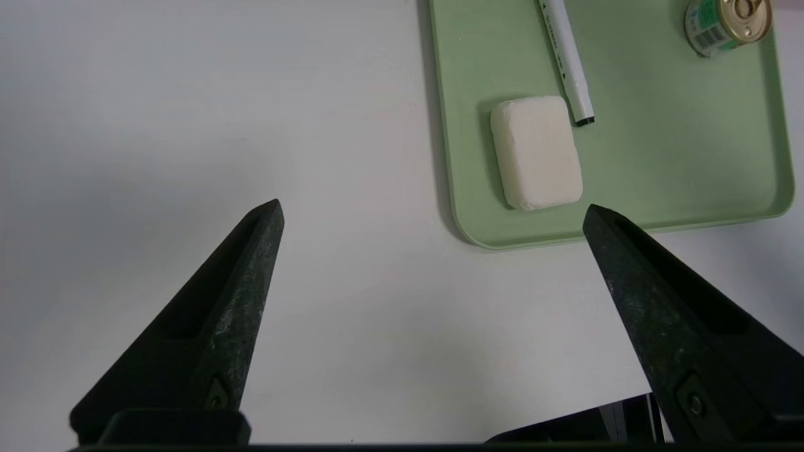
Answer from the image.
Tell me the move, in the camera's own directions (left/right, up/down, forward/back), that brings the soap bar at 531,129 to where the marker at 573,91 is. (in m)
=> Right: 0.046 meters, up: 0.040 meters, forward: 0.033 meters.
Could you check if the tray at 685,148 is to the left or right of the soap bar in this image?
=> Right.
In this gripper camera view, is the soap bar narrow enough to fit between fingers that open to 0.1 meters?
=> Yes.
